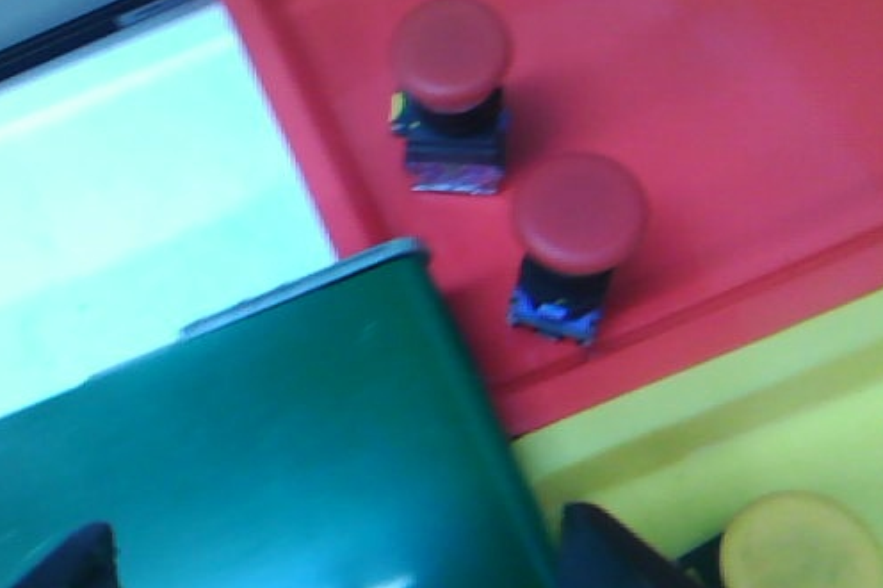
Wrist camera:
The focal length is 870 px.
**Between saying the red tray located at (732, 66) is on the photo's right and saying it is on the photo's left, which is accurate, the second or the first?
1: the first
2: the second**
1: the first

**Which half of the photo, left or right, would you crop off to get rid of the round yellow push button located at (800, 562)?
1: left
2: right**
2: right

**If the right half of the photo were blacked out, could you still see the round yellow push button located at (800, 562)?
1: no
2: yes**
1: no

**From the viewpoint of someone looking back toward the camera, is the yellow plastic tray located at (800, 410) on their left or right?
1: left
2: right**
1: left

